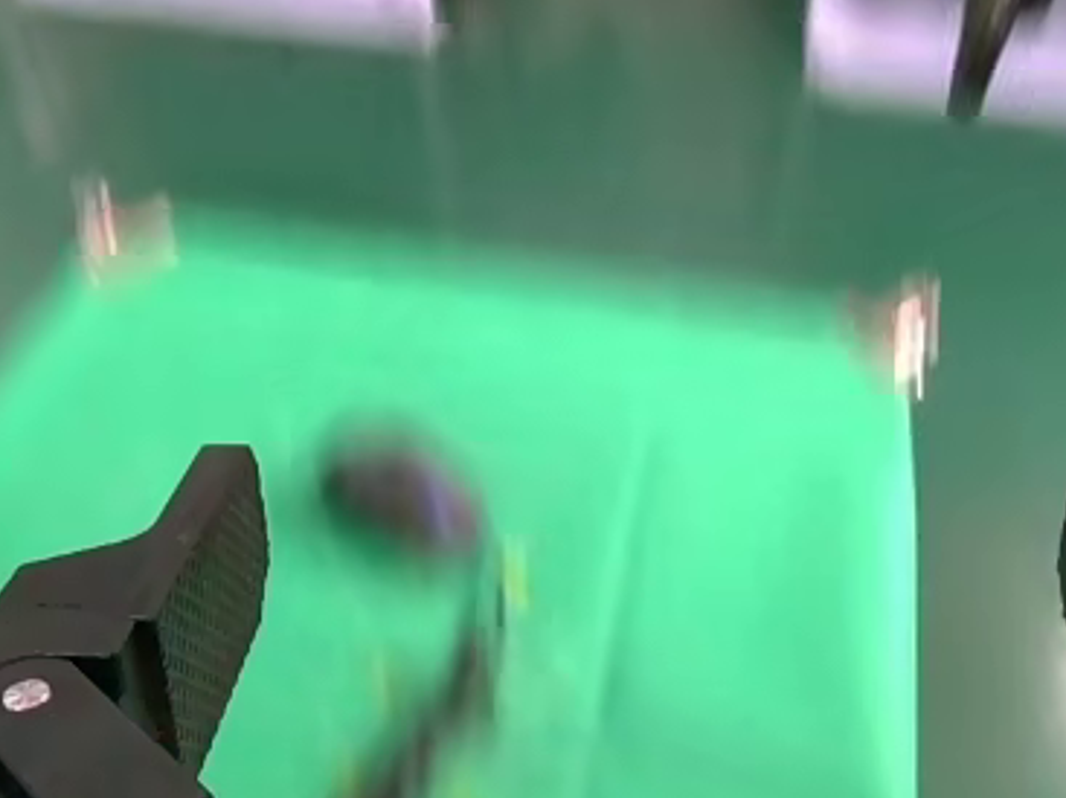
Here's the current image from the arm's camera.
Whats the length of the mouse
Looks like 9.1 cm.

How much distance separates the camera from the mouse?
Roughly 64.5 cm from the viewpoint.

